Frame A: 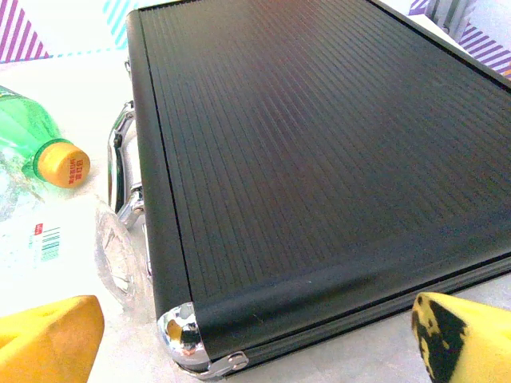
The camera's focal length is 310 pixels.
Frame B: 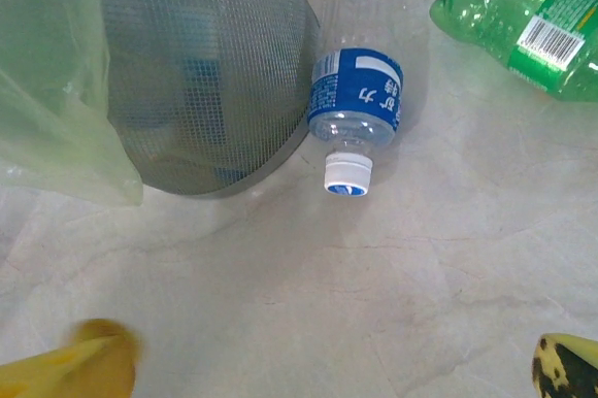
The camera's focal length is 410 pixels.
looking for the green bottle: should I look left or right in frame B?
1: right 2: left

1

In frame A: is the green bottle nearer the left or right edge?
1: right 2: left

2

